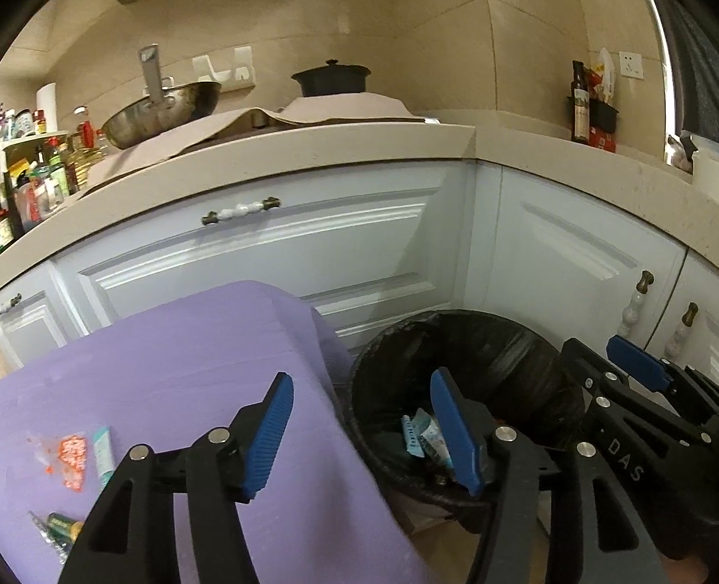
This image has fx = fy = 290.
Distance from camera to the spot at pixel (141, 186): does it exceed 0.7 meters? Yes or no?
no
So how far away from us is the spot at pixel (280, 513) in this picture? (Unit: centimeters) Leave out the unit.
12.3
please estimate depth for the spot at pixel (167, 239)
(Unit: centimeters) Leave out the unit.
37.5
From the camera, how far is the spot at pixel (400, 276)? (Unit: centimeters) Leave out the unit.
55.5
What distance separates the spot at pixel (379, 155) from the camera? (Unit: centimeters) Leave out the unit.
40.3
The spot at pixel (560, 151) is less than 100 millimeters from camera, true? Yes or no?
no
